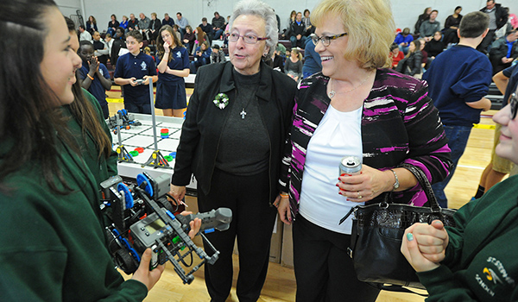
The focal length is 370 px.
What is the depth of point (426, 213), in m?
0.937
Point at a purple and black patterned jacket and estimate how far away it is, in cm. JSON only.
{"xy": [381, 132], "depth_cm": 100.3}
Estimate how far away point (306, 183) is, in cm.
110.9
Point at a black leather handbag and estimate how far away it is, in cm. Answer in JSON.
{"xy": [388, 238], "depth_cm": 92.8}
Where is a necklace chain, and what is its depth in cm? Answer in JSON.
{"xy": [349, 91], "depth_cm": 106.7}
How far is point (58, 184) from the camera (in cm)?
64.7
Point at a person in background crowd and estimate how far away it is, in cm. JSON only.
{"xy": [460, 89], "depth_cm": 187.8}
